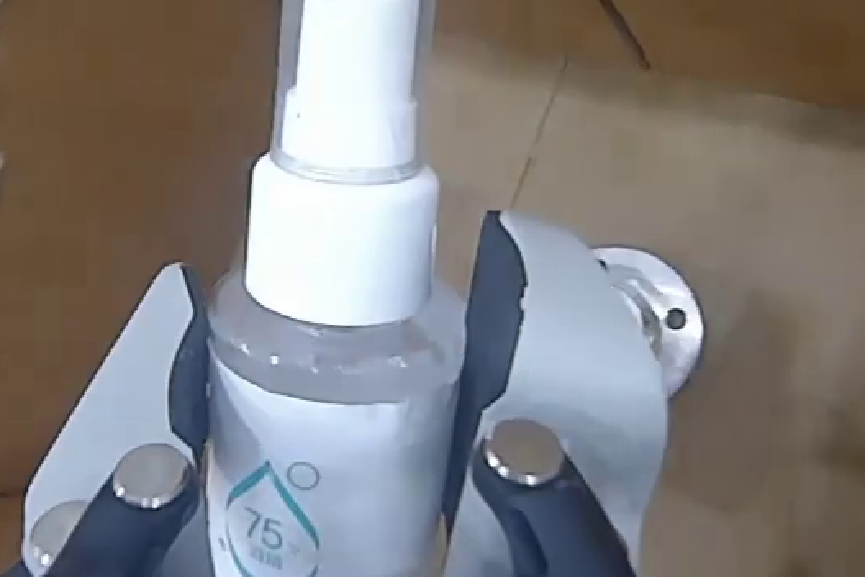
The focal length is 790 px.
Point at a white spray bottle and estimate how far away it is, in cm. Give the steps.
Pixel: (335, 341)
Opposite edges: (212, 367), (458, 372)
Size in the image = sqrt((458 - 212)^2 + (372 - 367)^2) = 246 px
Actual size: about 3.4 cm
Distance from the camera = focal length * actual size / size in the image = 790 * 3.4 / 246 = 10.9 cm
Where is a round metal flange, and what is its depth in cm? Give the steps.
Pixel: (662, 299)
Opposite edges: (630, 248), (694, 368)
Size in the image = sqrt((694 - 630)^2 + (368 - 248)^2) = 136 px
Actual size: about 4.3 cm
Distance from the camera = focal length * actual size / size in the image = 790 * 4.3 / 136 = 25.0 cm
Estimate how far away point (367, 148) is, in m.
0.100
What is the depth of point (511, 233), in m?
0.114
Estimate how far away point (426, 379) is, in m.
0.106
